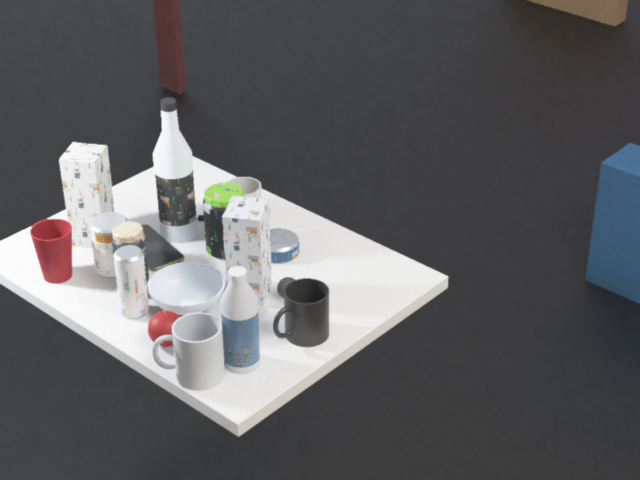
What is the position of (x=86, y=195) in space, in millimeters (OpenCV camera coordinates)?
(-457, -87, 2357)

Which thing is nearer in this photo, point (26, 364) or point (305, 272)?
point (305, 272)

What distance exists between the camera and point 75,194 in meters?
2.361

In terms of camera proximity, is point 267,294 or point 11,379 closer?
point 267,294

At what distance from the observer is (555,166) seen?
4.124 metres

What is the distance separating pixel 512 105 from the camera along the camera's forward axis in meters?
4.516

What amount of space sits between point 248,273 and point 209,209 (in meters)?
0.184

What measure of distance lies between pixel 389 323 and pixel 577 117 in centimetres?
242.3

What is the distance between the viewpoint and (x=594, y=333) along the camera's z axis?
3335 mm

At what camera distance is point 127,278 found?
2.170 metres

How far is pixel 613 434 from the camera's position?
9.808 feet

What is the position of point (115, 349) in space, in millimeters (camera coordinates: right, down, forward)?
(-367, 197, 2162)

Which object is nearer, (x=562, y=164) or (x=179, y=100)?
(x=562, y=164)

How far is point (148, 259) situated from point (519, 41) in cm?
301.1

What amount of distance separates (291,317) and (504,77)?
2816 mm

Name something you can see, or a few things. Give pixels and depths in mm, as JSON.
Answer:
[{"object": "bowl", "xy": [186, 287], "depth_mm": 2297}, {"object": "mug", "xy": [195, 351], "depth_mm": 2006}]

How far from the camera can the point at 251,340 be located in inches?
80.94

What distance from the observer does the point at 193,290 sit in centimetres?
229.2
